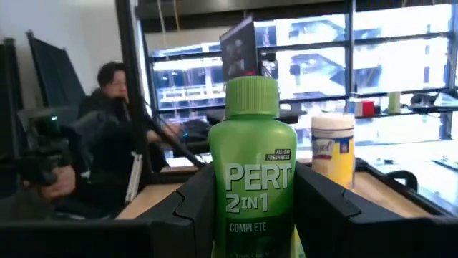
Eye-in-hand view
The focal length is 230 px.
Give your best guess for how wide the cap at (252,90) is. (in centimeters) I'd put it at 1.5 centimeters.
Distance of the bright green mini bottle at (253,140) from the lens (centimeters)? Roughly 8.6 centimeters.
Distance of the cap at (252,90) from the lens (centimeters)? 9.2 centimeters or so.
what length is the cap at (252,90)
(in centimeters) Somewhere around 2.2 centimeters.
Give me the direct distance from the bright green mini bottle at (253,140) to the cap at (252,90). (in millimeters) The distance is about 20 millimeters.
